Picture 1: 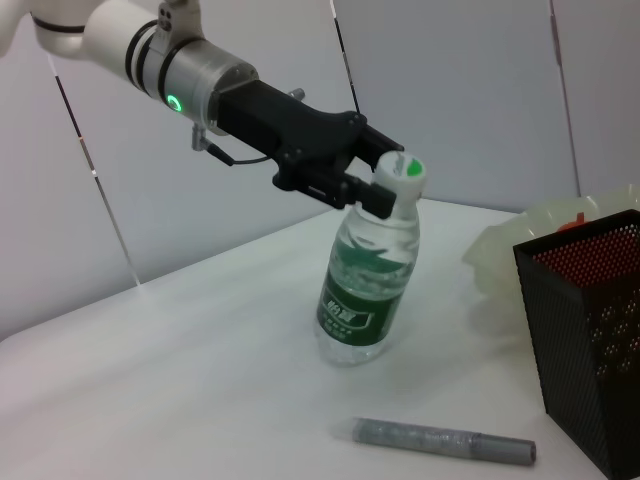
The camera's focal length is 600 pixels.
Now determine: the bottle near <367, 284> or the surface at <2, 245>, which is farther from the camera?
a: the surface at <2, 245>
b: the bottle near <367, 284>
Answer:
a: the surface at <2, 245>
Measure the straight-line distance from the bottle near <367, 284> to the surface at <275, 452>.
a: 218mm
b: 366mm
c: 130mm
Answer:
c: 130mm
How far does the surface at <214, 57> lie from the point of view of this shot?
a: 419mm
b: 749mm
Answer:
a: 419mm
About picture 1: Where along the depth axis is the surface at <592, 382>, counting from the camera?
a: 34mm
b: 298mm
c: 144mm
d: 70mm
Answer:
b: 298mm
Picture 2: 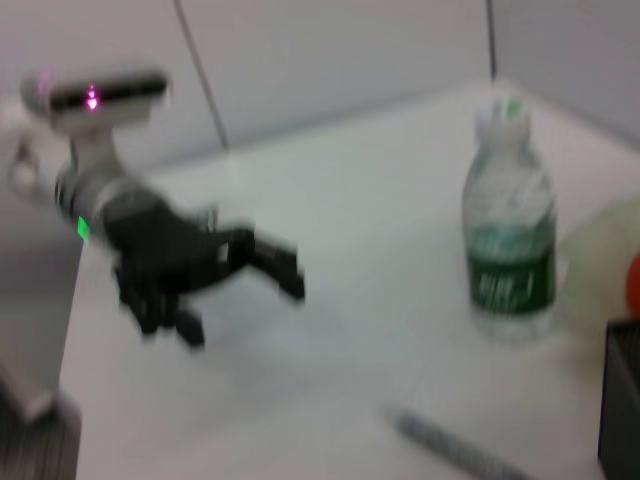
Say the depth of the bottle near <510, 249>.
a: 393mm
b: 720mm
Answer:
a: 393mm
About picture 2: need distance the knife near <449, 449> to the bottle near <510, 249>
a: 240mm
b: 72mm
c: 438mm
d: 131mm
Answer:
d: 131mm
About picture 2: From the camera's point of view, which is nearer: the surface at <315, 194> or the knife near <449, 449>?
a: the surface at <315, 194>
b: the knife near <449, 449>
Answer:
b: the knife near <449, 449>
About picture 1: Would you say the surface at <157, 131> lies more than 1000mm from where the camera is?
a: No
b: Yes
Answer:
a: No
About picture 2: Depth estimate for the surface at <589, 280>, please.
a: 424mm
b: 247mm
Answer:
a: 424mm
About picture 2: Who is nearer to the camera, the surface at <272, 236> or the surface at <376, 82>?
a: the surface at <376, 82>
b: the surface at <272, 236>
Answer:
b: the surface at <272, 236>
